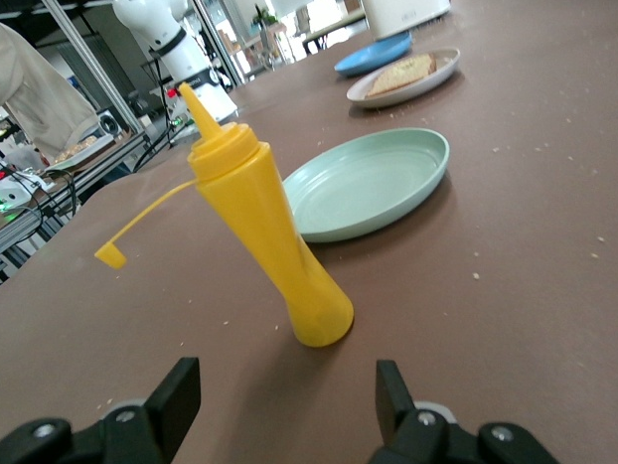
> Distance of the point at 166,356 from the lens?
Estimated at 32.4 cm.
> Work out which of the point at 430,119 and the point at 460,203 is closer to the camera.
I'd say the point at 460,203.
> Could you estimate how far the point at 566,422 is from the camera?
16.3 cm, roughly.
> What is the depth value of the point at 424,70?
I'd estimate 63.0 cm.
> How far is it from the point at 566,422 over to the point at 430,119?
41.6 cm or so.
> If I'm looking through this camera, how far away is the point at 413,43?
95.0 cm or so.
> Depth to the point at 511,445, please.
Roughly 9.5 cm.
